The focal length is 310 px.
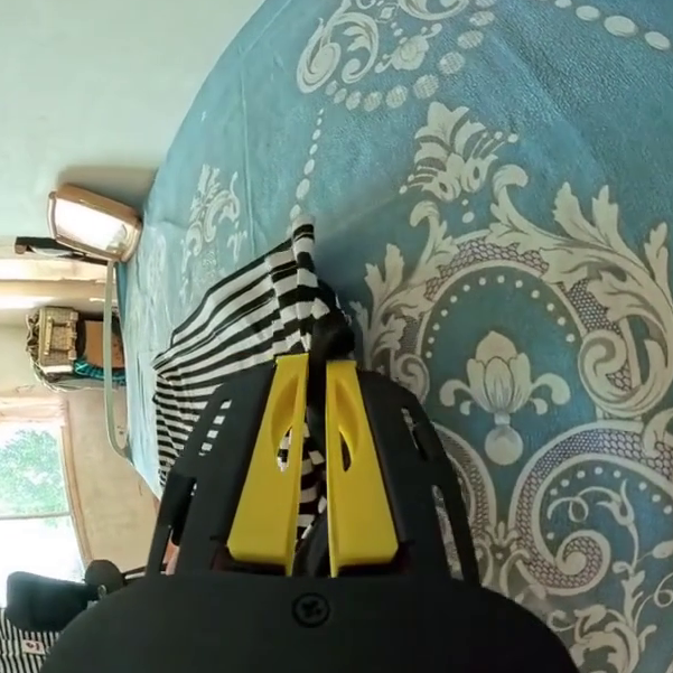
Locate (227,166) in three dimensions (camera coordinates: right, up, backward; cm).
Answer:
(-15.5, 25.4, -41.1)

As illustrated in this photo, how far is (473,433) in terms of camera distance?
0.495ft

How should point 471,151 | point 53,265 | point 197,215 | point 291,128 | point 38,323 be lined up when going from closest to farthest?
point 471,151
point 291,128
point 197,215
point 53,265
point 38,323

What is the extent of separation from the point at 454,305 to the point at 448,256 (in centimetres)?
2.7

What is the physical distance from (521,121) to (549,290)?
9.3 cm

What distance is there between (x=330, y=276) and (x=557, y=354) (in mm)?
163

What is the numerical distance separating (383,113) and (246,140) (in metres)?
0.25

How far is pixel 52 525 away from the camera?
216.7cm

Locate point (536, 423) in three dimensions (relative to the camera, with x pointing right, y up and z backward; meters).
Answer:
(0.095, -0.038, -0.127)

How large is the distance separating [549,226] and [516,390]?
7.9 cm

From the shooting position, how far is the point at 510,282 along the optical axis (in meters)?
0.14

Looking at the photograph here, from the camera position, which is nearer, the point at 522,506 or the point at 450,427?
the point at 522,506

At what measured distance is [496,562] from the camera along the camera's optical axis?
0.418ft

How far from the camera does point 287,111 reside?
0.983ft

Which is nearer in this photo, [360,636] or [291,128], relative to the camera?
[360,636]

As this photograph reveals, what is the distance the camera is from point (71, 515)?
233.4cm

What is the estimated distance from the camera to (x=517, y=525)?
124mm

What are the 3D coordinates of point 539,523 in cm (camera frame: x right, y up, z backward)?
(10.0, -8.7, -11.7)

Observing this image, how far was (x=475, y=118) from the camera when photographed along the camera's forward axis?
15.1 cm

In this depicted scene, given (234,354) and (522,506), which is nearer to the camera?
(522,506)

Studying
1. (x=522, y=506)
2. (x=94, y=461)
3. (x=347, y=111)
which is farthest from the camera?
(x=94, y=461)

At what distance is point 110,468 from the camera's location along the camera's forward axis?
269.1cm

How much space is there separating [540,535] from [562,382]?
0.247ft
